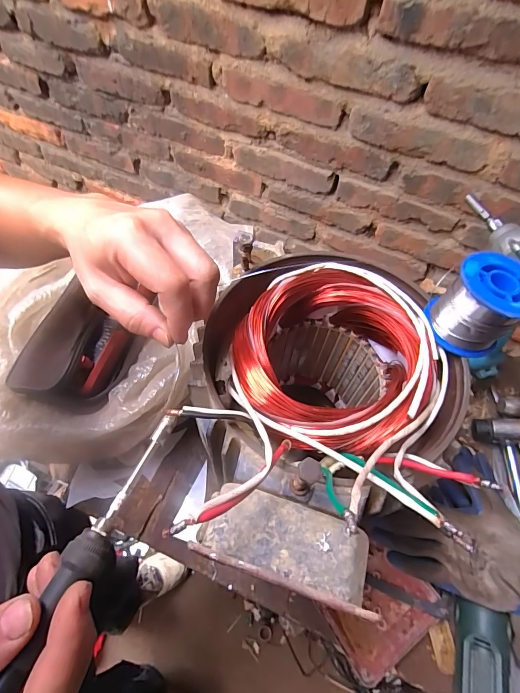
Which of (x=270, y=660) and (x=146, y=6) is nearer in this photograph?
(x=146, y=6)

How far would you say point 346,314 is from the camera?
1.200 feet

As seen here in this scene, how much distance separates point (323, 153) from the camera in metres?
0.678

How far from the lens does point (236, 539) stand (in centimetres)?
23.9

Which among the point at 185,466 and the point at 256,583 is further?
the point at 185,466

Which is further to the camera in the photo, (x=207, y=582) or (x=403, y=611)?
(x=207, y=582)

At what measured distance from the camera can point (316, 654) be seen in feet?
3.474

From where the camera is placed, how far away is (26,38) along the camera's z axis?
30.29 inches

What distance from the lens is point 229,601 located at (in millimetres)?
1119

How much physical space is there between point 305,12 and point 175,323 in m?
0.572

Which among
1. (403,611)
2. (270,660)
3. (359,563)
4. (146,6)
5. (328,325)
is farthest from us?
(270,660)

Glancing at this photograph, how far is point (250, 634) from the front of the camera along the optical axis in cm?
108.9

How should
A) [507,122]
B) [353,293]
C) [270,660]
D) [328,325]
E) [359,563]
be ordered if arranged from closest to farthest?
[359,563] → [353,293] → [328,325] → [507,122] → [270,660]

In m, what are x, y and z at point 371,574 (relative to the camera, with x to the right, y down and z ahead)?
(0.134, 0.272, 0.463)

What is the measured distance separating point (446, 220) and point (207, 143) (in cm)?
51.4

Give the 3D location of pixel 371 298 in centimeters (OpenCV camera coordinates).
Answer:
(10.2, -4.6, 33.8)

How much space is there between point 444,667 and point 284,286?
44.2cm

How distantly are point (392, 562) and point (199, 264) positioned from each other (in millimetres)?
423

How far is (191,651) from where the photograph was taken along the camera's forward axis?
106.5 centimetres

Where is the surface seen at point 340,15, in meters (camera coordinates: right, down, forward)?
(0.113, -0.473, 0.501)

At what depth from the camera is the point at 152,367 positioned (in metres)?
0.456

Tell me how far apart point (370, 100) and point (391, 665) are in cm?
74.9

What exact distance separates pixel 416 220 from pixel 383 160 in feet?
0.441
